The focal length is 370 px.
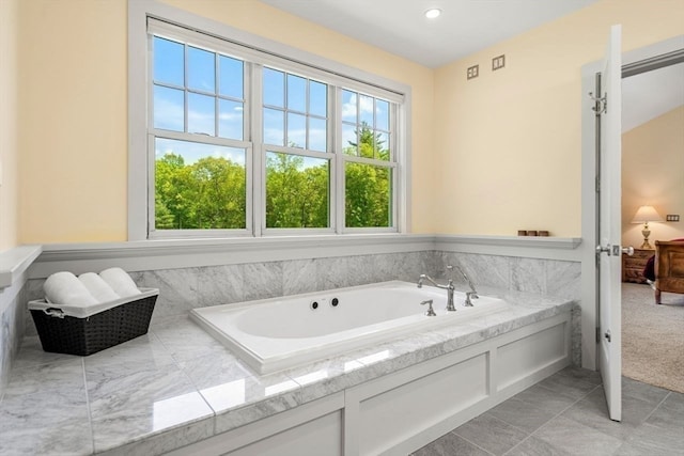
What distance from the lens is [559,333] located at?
258cm

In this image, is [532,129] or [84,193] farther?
[532,129]

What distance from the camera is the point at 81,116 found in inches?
76.9

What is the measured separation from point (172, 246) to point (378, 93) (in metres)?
2.12

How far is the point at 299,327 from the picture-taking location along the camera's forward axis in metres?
2.47

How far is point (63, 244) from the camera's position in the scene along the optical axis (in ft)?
6.14

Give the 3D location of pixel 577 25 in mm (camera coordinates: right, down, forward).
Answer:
(1668, -1437, 2645)

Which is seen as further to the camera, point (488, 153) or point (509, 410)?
point (488, 153)

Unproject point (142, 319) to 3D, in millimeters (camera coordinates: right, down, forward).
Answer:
(-974, 449, 1826)

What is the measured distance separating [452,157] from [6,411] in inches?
133

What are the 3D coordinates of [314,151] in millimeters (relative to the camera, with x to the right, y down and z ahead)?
(-212, -599, 2906)

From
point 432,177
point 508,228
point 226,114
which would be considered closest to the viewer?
point 226,114

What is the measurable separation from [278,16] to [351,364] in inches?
92.3

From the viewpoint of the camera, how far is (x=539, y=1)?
2516mm

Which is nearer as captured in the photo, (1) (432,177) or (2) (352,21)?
(2) (352,21)

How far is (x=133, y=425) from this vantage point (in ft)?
3.39

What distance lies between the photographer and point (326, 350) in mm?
1529

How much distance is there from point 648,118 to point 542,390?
6368mm

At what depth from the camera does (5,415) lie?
42.5 inches

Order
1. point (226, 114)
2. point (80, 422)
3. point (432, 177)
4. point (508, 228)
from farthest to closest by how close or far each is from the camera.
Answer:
point (432, 177) > point (508, 228) > point (226, 114) > point (80, 422)

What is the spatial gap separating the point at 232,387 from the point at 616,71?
2.32m

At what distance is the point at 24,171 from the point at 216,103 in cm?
112

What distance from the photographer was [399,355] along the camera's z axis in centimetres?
158
